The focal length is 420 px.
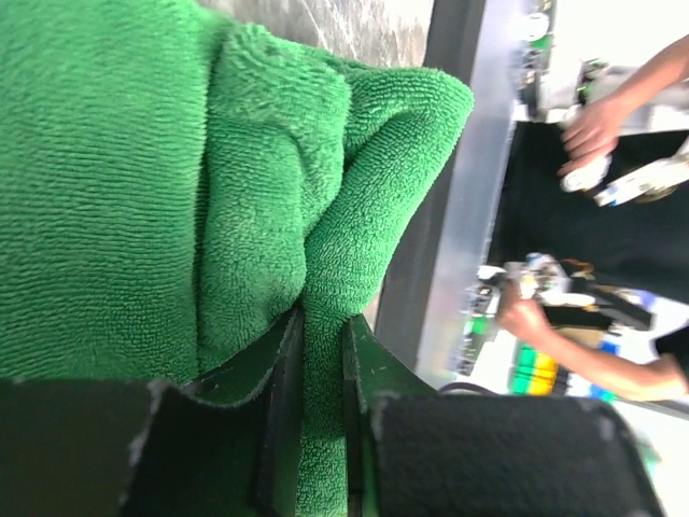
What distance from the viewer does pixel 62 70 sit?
69mm

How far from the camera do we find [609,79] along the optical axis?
0.832m

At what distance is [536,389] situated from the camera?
6.744 ft

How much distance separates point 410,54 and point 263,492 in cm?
22.6

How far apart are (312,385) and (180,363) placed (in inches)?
1.51

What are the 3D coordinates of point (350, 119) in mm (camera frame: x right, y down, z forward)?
(2, -38, 113)

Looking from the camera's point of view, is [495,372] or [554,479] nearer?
[554,479]

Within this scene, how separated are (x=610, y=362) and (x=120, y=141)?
40.18 inches

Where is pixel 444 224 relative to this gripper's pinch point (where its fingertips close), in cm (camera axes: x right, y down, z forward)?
(9.6, -5.0, 22.6)

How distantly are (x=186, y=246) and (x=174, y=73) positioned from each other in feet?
0.119

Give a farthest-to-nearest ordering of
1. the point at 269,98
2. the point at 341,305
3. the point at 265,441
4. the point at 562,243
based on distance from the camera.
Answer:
the point at 562,243 → the point at 341,305 → the point at 269,98 → the point at 265,441

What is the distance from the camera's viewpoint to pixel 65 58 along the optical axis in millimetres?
69

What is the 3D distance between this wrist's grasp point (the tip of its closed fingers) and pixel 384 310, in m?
0.142

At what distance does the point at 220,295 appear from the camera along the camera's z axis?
10.6 centimetres

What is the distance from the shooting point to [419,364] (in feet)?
1.369

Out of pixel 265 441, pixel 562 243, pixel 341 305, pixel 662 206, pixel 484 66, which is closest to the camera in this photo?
pixel 265 441

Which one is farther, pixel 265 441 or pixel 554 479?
pixel 265 441

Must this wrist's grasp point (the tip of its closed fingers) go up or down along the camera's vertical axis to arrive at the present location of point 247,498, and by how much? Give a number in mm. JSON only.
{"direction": "down", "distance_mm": 19}

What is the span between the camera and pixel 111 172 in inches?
3.11

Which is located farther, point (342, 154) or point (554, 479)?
point (342, 154)

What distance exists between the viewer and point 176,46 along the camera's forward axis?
0.082 meters

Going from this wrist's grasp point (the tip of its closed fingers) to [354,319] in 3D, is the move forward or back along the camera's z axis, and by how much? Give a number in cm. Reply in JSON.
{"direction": "back", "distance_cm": 2.7}

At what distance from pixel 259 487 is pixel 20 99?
0.073 meters

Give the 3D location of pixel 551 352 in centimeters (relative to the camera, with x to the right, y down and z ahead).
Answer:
(44.7, 19.6, 89.7)

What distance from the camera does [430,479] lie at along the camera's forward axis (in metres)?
0.029

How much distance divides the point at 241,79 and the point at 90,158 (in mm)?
36

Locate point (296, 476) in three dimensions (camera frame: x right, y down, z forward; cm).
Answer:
(-1.2, 5.7, 11.0)
